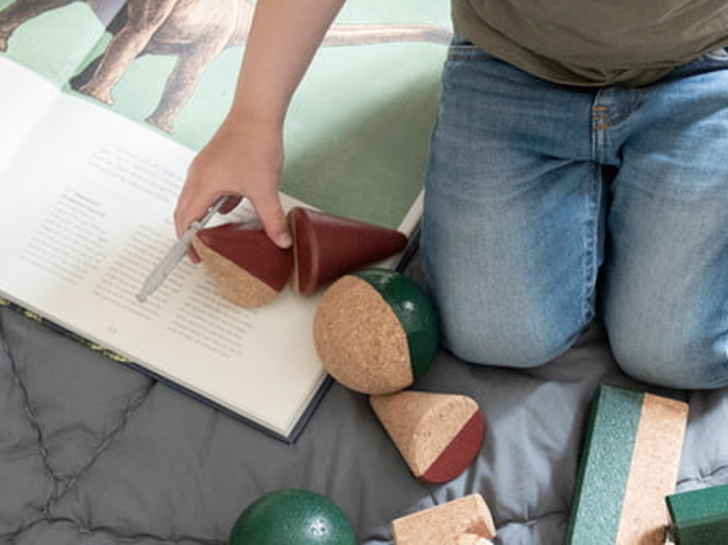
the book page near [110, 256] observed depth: 1.352 m
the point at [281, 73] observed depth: 1.288 m
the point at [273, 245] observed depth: 1.319 m
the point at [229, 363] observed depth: 1.319 m
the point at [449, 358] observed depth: 1.341 m
